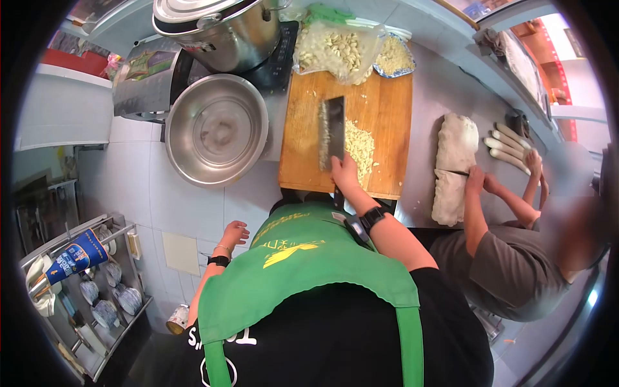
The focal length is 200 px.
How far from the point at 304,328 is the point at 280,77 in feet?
2.117

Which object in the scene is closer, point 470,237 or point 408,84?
point 470,237

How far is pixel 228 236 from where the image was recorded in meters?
0.562

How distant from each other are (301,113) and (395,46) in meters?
0.453

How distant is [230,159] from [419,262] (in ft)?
1.993

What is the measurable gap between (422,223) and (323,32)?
82.0 centimetres

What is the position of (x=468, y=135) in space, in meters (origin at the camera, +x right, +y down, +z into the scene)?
(0.639, -0.244, 0.611)

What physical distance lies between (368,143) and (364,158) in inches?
2.10

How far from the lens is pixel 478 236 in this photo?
0.435 m

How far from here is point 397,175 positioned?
0.650 m

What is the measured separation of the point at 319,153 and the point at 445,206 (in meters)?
0.535

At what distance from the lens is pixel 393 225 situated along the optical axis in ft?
1.345

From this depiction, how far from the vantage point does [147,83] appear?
1.602 ft

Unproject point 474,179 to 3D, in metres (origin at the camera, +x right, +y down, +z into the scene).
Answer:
(0.639, -0.056, 0.595)

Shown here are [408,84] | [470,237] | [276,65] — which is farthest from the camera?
[408,84]

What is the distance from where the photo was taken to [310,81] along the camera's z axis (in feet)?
1.854

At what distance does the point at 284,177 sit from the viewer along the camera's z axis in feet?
2.042

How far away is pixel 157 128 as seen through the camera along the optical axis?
120.0 centimetres

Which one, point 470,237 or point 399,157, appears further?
point 399,157

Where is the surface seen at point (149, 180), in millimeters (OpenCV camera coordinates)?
(-1420, -120, 1273)

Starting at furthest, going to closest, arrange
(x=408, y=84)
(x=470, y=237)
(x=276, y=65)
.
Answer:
(x=408, y=84), (x=276, y=65), (x=470, y=237)

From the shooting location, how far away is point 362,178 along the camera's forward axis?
2.101 feet
